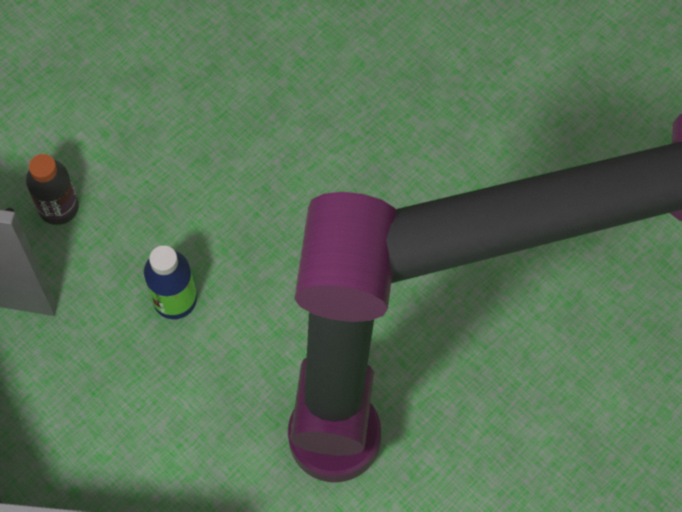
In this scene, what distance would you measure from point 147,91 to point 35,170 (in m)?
0.224

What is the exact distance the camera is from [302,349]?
6.592ft

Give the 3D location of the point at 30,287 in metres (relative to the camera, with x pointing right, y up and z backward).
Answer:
(-0.350, -0.035, -1.953)

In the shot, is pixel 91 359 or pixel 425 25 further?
pixel 425 25

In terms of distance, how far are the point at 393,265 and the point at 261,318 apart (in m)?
0.577

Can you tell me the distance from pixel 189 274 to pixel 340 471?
28.0 cm

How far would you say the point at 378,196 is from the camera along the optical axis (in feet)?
6.840

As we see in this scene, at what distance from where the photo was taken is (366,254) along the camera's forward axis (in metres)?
1.445

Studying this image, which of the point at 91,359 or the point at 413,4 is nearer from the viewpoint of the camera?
the point at 91,359

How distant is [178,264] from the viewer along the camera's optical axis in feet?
6.371

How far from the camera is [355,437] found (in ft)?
5.961

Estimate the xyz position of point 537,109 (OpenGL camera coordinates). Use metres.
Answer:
(0.241, 0.179, -2.127)

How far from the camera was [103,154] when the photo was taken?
2.115 meters

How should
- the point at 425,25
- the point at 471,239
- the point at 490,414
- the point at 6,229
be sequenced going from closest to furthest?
the point at 471,239 < the point at 6,229 < the point at 490,414 < the point at 425,25

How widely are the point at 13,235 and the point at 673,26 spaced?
878 millimetres

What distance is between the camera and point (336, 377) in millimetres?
1679

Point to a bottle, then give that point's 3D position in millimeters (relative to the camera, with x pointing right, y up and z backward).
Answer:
(170, 283), at (-192, -31, -1943)

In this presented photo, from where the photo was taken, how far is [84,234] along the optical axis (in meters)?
2.073
